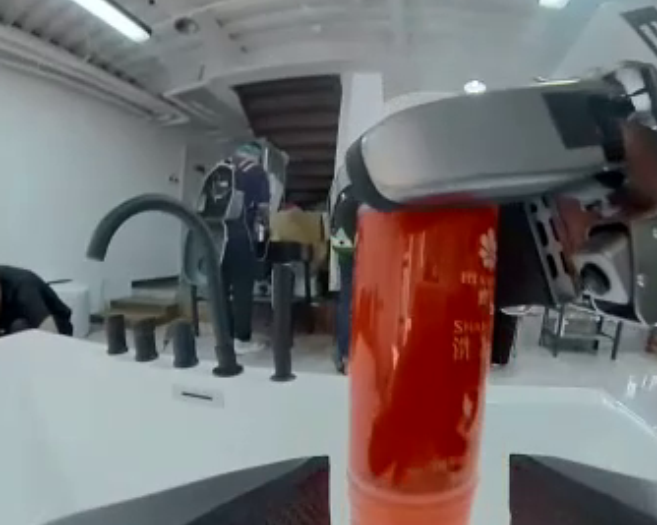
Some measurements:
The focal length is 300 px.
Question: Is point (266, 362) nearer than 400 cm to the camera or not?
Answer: Yes

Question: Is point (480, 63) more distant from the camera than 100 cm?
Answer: Yes

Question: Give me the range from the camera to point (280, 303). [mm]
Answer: The depth is 486 mm.

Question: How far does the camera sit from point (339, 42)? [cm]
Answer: Roughly 273.6 cm from the viewpoint.

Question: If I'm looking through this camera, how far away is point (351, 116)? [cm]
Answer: Roughly 304.9 cm from the viewpoint.

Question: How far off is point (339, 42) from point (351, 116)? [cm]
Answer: Looks like 75.2 cm.

